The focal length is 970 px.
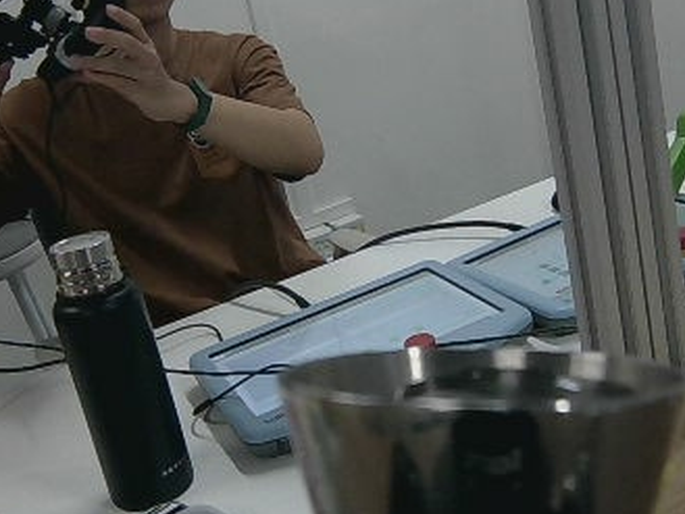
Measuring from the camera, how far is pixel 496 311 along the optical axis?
3.101 feet

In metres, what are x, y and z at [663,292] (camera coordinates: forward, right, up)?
(0.557, 0.186, -0.021)

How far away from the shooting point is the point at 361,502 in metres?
0.20

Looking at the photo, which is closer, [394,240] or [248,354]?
[248,354]

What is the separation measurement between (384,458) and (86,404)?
2.083 feet

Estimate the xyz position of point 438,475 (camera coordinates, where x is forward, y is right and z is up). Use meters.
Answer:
(0.193, 0.019, -0.043)

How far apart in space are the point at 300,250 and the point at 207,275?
0.17 meters

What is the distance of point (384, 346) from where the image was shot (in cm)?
92.6

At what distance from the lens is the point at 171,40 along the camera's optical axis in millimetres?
1491

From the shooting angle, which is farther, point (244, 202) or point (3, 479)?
point (244, 202)

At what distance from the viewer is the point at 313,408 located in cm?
21.8

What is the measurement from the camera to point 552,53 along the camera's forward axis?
0.50 meters

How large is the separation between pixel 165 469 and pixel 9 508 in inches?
6.33

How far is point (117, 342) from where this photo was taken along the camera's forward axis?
764mm

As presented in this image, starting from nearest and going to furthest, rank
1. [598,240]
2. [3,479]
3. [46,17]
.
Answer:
[598,240]
[3,479]
[46,17]

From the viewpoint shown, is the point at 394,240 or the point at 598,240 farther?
the point at 394,240

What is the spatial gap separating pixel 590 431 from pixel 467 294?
79.9 centimetres

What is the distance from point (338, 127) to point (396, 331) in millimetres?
1700

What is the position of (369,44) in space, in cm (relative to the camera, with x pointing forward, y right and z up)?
(258.5, 7.3, 57.4)

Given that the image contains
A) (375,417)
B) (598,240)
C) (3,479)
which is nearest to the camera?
(375,417)

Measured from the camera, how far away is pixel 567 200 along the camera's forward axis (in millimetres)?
528

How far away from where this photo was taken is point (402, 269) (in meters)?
1.09

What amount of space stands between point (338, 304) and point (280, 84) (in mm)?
474
